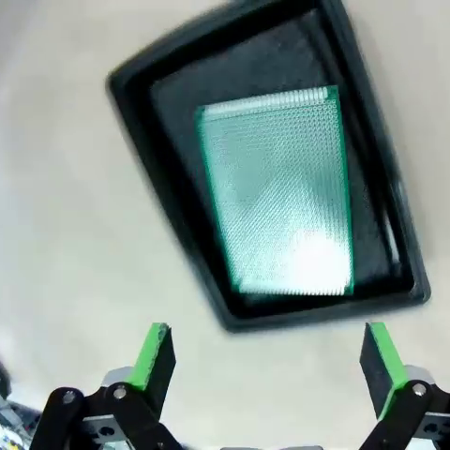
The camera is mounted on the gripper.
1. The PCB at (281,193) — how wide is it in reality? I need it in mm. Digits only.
78
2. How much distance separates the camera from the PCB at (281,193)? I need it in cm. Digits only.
18.4
